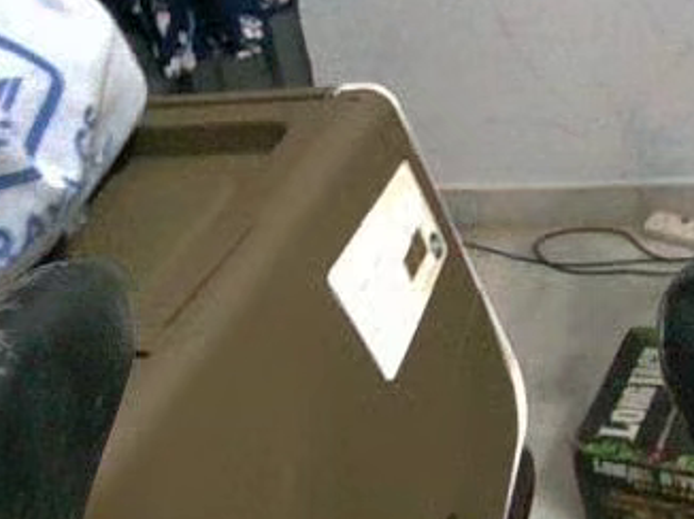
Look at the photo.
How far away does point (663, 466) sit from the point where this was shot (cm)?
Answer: 87.1 cm
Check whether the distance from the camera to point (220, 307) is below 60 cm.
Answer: yes
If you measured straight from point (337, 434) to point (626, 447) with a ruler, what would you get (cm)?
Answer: 69.2 cm
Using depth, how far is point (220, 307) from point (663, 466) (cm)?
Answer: 73.2 cm
